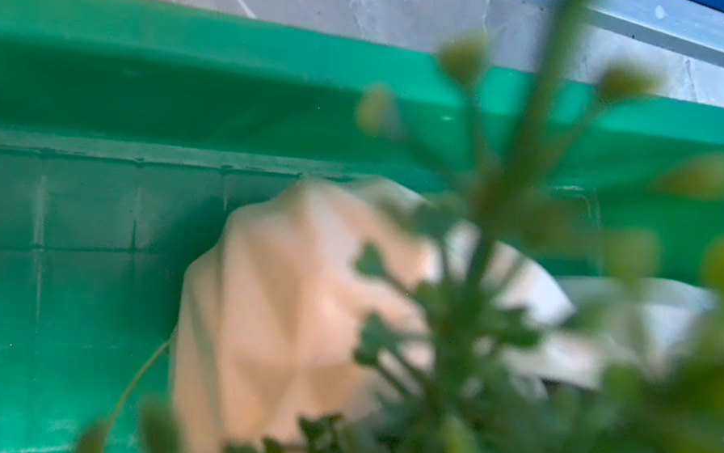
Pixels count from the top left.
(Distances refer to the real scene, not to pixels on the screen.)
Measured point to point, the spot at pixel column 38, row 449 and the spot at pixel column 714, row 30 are 38.3 cm apart.
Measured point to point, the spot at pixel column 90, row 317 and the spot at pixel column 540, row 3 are 23.0 cm apart.
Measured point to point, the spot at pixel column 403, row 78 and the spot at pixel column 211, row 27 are 4.8 cm apart.
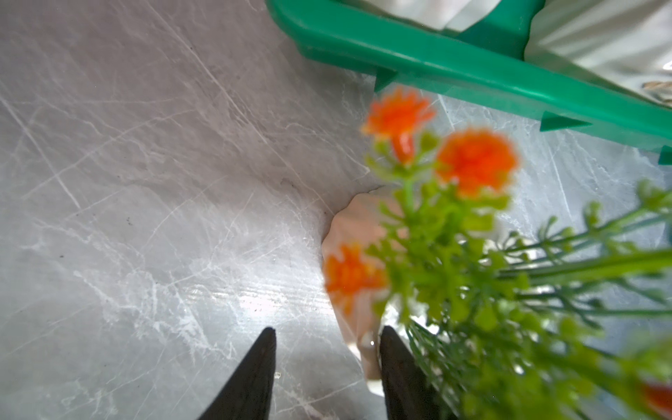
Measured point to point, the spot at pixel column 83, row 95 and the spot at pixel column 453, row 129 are 21.8 cm apart.
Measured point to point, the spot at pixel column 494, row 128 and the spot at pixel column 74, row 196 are 26.6 cm apart.
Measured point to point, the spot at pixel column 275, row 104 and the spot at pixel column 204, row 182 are 6.1 cm apart.
